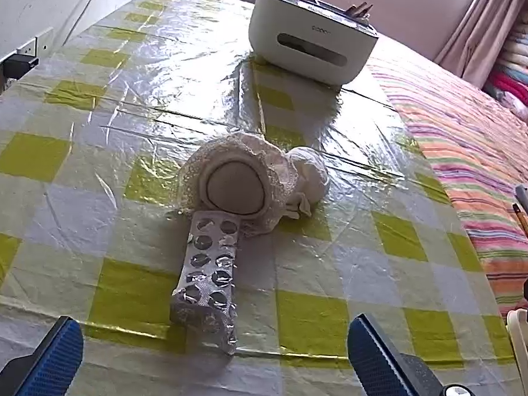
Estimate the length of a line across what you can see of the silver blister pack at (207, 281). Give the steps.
Actual size ~ 3.1 cm
Edge pixels: (178, 280), (232, 282)
Size in the image = sqrt((232 - 178)**2 + (282 - 280)**2) = 54 px
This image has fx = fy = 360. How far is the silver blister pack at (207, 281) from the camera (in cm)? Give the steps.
Depth = focal length * actual size / size in the image = 360 * 3.1 / 54 = 20.7 cm
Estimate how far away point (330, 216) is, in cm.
31.2
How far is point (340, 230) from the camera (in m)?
0.302
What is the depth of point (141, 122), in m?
0.338
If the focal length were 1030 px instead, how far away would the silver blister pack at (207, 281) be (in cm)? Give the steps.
Depth = focal length * actual size / size in the image = 1030 * 3.1 / 54 = 59.1 cm
